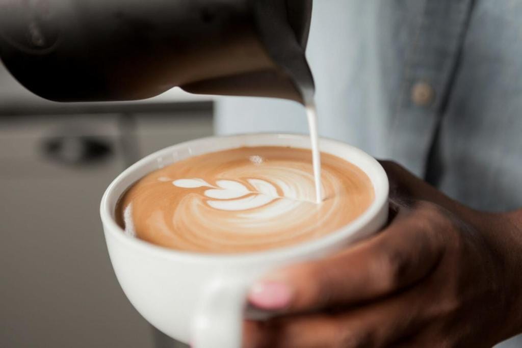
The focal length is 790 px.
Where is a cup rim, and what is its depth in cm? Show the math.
Position in the image: (245, 256)
Edges: (102, 218), (388, 197)
Size in pixels = √((388 - 102)² + (218 - 197)²) = 287 px
Physical size ≈ 10.8 cm
Depth = focal length · physical size / size in pixels = 790 · 10.8 / 287 = 29.7 cm
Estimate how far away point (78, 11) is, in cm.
30.0
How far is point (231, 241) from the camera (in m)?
0.316
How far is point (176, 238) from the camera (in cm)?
32.2
